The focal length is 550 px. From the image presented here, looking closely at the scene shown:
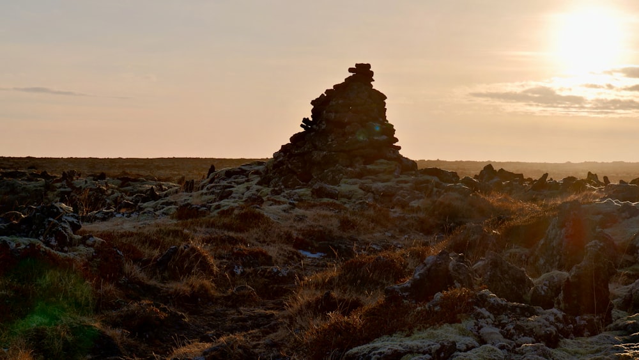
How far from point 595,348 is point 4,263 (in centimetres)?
1078

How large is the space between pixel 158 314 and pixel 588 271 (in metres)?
8.17

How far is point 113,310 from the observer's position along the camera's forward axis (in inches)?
444

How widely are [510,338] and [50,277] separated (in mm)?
8816

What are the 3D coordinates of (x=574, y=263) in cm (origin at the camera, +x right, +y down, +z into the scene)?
(582, 191, 1247)

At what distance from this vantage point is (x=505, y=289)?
9.95 metres

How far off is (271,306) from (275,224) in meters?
11.3

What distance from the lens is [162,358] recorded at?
9539mm

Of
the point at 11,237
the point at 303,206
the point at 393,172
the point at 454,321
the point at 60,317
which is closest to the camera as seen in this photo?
the point at 454,321

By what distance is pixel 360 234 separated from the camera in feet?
80.3

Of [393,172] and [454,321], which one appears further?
[393,172]

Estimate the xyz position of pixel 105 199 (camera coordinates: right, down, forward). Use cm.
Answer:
(-1575, 141, 4028)

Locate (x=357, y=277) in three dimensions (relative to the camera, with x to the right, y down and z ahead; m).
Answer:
(1.00, 2.56, 14.39)

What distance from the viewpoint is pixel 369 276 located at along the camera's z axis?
14312 millimetres

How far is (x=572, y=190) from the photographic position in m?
34.1

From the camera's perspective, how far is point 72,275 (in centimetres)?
1143

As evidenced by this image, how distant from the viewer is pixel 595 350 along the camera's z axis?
293 inches

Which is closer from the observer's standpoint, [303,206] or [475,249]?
[475,249]

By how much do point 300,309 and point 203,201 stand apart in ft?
84.3

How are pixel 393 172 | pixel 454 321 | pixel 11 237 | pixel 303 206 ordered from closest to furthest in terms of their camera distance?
pixel 454 321
pixel 11 237
pixel 303 206
pixel 393 172

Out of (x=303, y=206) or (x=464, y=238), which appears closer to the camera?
(x=464, y=238)

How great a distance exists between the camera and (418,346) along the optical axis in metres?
7.52

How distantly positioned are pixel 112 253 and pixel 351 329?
25.3ft
